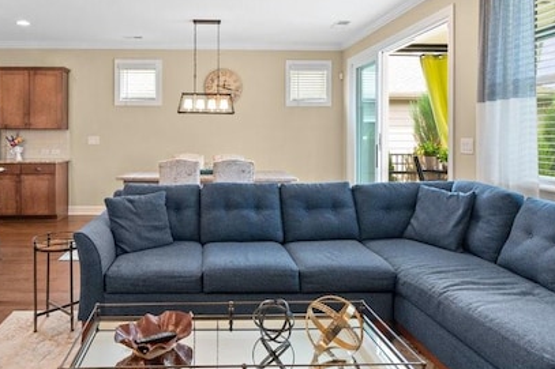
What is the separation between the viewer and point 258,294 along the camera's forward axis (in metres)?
2.80

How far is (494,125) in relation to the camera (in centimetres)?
374

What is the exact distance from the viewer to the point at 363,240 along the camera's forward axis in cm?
356

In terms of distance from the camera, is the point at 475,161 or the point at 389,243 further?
the point at 475,161

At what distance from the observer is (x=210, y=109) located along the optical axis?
19.5 feet

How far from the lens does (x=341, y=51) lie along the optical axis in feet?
25.0

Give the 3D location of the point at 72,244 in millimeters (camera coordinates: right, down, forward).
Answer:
(-1367, 401, 3026)

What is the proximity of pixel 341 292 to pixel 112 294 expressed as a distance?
4.38ft

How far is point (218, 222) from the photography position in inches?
133

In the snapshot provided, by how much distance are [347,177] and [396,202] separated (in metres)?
3.84

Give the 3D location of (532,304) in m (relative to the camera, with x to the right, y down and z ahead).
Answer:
(1.10, 0.52, 2.24)

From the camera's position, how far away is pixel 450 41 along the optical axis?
4.52 meters

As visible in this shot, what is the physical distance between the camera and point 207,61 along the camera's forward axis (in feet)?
24.0

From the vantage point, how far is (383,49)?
6.06 meters

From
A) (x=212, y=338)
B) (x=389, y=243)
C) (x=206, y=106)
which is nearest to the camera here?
(x=212, y=338)

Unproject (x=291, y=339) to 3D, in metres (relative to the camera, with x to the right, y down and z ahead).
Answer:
(0.05, 0.68, 2.11)

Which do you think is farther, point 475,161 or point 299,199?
point 475,161

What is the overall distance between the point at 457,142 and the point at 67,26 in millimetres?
4975

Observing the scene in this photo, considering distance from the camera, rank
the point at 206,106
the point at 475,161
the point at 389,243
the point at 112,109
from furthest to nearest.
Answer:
1. the point at 112,109
2. the point at 206,106
3. the point at 475,161
4. the point at 389,243

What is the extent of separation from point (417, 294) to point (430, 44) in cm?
557

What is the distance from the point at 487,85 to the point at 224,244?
92.2 inches

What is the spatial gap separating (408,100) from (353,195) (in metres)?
5.08

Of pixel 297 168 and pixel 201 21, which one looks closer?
pixel 201 21
